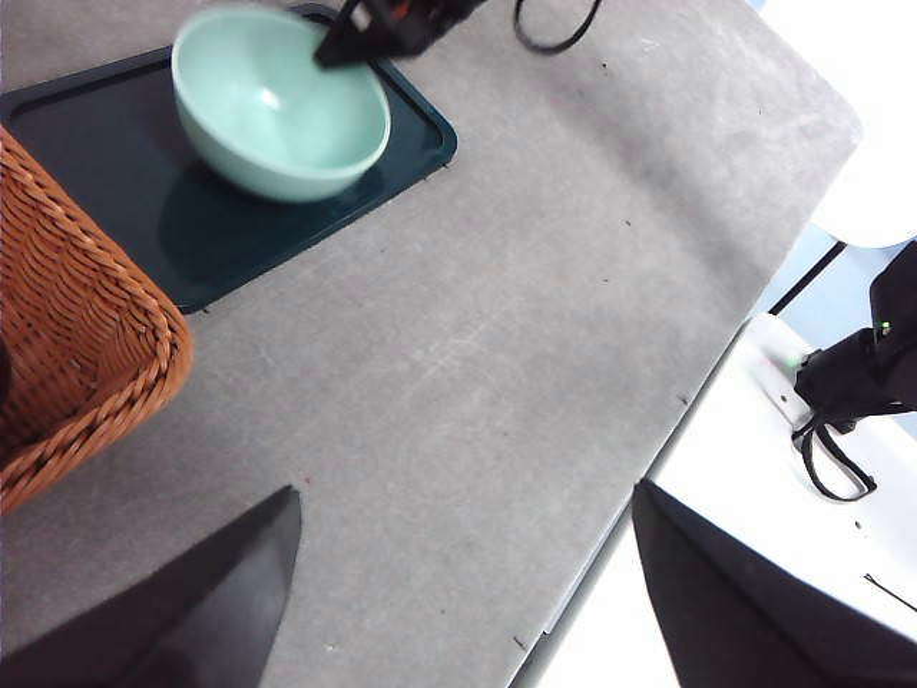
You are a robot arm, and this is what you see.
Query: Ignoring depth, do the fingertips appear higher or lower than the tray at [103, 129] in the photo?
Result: Lower.
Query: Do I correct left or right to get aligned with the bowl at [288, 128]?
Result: Left.
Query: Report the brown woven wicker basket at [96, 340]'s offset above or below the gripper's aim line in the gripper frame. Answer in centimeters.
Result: Down: 3.3 centimeters.
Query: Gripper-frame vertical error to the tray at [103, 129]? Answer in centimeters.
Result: Up: 5.5 centimeters.
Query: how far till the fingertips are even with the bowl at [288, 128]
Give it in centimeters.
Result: 34.0 centimeters.
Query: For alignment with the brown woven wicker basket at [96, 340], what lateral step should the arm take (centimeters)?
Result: Left: 17.3 centimeters.
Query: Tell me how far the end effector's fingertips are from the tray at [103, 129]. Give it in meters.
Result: 0.372 meters.
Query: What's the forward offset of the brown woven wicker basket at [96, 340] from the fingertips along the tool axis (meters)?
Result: 0.179 meters.
